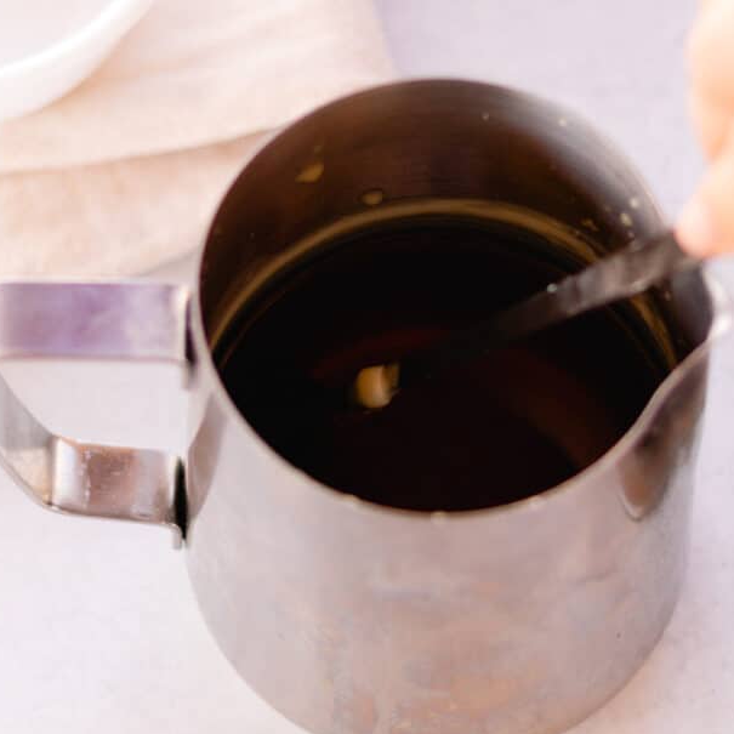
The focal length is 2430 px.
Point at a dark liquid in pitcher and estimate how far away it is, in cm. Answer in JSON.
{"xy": [454, 408], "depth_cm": 45.0}
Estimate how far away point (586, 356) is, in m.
0.45
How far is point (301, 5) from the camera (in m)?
0.50
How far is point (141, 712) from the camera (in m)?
0.46
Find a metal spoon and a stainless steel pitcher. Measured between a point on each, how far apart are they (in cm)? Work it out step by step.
Metal spoon: at (530, 317), depth ≈ 40.6 cm
Stainless steel pitcher: at (348, 559), depth ≈ 37.8 cm
Difference in the image plane ≈ 4.9 cm
Depth difference = 40.6 - 37.8 = 2.8 cm
Distance = √(difference in the image plane² + depth difference²) = √(4.9² + 2.8²) = 5.6 cm
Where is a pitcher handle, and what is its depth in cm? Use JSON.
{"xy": [75, 340], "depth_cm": 37.8}
